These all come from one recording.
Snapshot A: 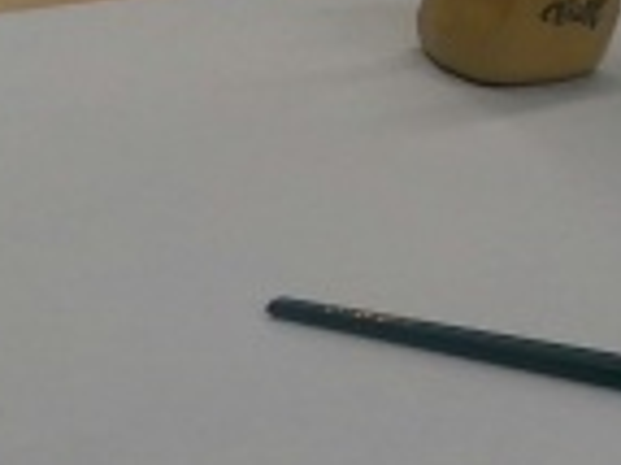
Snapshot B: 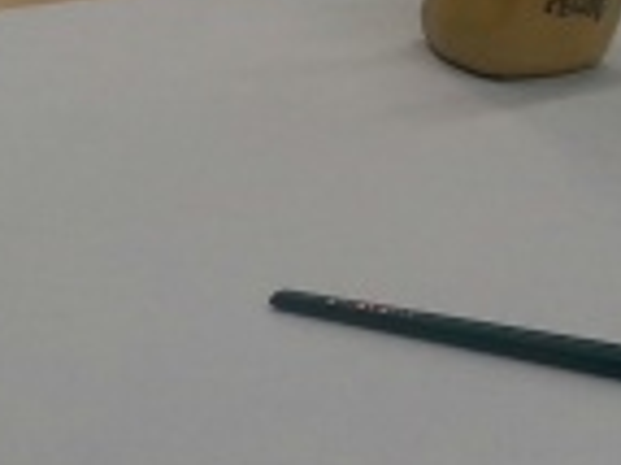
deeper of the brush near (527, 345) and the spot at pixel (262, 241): The spot at pixel (262, 241)
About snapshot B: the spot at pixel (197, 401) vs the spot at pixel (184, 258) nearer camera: The spot at pixel (197, 401)
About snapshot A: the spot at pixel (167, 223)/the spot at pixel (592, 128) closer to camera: The spot at pixel (167, 223)
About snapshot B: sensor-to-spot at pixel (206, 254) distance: 28cm
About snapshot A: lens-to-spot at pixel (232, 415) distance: 22cm
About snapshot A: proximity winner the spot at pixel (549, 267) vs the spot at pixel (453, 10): The spot at pixel (549, 267)
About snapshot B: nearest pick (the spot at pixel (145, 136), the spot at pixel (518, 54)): The spot at pixel (145, 136)
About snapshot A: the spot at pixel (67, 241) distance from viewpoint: 28cm
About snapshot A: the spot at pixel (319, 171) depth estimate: 34cm
